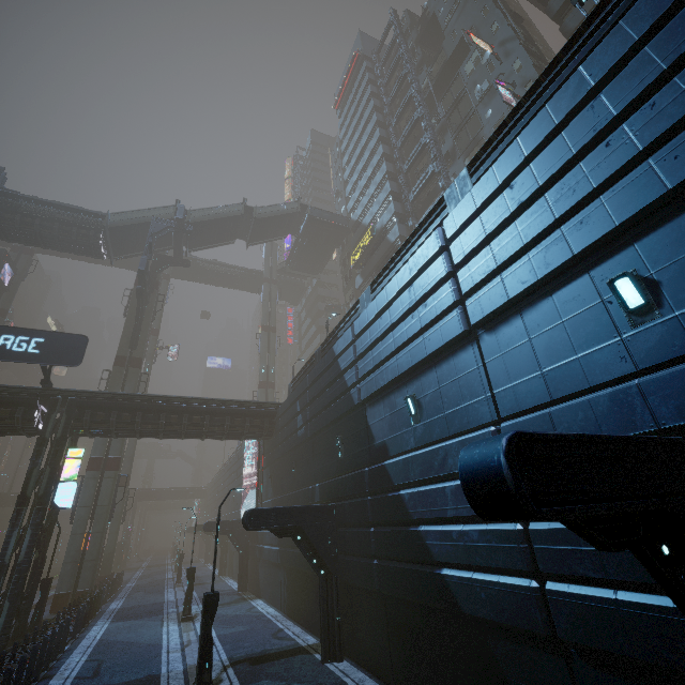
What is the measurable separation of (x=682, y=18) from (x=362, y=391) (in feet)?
37.4

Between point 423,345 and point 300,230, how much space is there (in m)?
39.3

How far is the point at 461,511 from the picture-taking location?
793 centimetres

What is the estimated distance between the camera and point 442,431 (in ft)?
30.1

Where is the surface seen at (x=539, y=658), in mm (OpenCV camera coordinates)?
(3527, 5649, 6117)

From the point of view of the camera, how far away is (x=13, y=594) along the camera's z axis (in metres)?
16.3

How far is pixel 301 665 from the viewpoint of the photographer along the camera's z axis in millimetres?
11781

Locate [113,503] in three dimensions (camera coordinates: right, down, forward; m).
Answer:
(-18.02, 12.71, 27.02)

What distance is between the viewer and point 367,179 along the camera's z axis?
131 feet

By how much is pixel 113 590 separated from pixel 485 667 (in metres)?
34.9

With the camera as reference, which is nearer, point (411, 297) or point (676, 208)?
point (676, 208)

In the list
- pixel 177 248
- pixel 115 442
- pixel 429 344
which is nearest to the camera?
pixel 429 344

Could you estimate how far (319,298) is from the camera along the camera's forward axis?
192 feet

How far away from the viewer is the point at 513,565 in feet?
21.6

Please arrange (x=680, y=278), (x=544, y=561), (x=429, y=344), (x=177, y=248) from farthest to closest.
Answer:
(x=177, y=248) > (x=429, y=344) > (x=544, y=561) > (x=680, y=278)

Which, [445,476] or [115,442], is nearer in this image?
[445,476]

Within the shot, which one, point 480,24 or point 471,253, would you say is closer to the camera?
point 471,253

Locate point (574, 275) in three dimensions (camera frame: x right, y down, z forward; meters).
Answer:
(4.37, -1.26, 6.46)

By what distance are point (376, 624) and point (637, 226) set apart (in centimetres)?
1252

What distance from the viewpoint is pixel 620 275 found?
5.60 meters

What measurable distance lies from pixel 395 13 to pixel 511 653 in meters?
58.5

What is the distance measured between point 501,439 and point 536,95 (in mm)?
8982

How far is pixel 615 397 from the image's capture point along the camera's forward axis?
5379 mm
